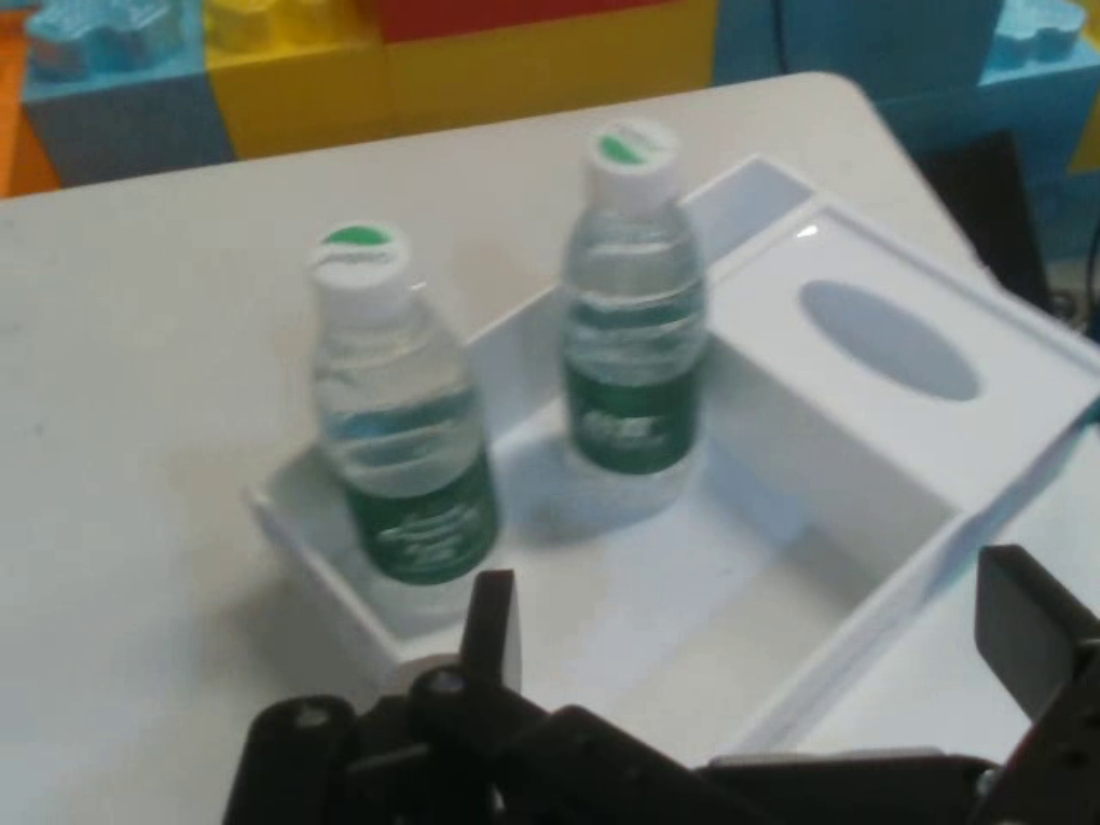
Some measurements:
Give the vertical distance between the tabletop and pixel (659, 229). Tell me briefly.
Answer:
It's 16.0 centimeters up.
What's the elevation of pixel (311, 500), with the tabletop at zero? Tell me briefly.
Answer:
Its height is 5.3 centimeters.
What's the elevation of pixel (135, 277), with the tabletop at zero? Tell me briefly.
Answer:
It's 0.0 centimeters up.
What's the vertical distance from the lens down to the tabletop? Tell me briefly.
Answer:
The camera is at 40.9 centimeters.
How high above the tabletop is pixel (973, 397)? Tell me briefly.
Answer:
It's 7.0 centimeters up.
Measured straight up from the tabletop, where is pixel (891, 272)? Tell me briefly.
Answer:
It's 7.5 centimeters up.
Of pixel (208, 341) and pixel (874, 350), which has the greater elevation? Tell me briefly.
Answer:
Pixel (874, 350) is higher.
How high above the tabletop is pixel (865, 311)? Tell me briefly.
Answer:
Its height is 6.4 centimeters.
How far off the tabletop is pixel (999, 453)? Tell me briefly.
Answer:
Its height is 7.5 centimeters.
